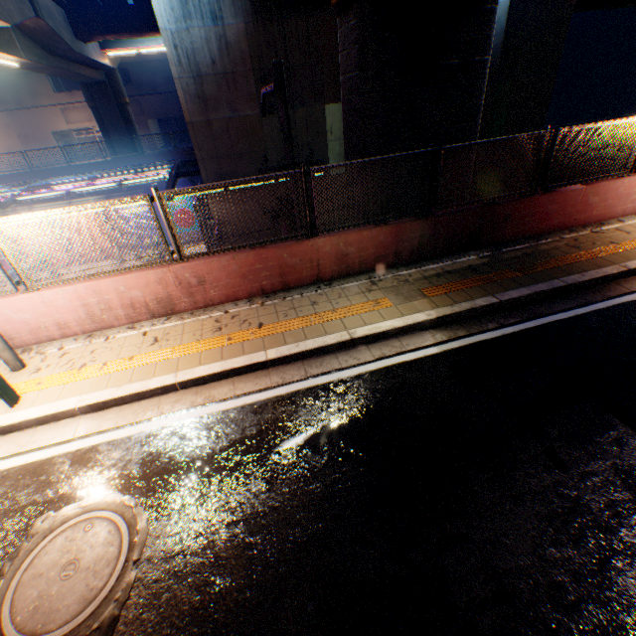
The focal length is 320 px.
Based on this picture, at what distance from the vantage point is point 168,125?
45.8m

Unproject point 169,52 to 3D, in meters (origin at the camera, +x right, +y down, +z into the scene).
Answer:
(-5.80, -10.38, 12.42)

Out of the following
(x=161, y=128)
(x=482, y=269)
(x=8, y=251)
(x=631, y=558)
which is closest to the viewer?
(x=631, y=558)

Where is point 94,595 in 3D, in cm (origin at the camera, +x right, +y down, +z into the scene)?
(-199, 248, 284)

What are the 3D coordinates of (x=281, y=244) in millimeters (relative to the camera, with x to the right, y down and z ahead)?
(-694, -1398, 6086)

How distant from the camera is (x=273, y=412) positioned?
170 inches

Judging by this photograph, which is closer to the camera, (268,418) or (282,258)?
(268,418)

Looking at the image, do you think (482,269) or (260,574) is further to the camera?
(482,269)

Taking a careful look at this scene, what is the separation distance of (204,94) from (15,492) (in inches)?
591

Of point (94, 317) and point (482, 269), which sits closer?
point (94, 317)

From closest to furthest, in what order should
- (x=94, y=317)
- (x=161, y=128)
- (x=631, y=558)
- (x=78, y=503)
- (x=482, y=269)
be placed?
1. (x=631, y=558)
2. (x=78, y=503)
3. (x=94, y=317)
4. (x=482, y=269)
5. (x=161, y=128)

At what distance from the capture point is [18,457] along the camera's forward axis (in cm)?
415

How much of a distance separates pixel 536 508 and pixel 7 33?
2562 centimetres

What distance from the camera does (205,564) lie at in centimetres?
295

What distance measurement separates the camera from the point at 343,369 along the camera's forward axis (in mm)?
4879

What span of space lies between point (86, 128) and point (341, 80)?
4715 cm

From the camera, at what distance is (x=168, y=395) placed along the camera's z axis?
4.78 m

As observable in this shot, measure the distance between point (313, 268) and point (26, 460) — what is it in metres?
5.22

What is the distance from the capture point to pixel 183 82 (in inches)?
512

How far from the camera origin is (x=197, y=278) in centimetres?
599

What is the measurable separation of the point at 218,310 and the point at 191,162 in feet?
54.2

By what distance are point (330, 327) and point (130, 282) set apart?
3.68 meters

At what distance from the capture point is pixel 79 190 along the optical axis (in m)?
15.2
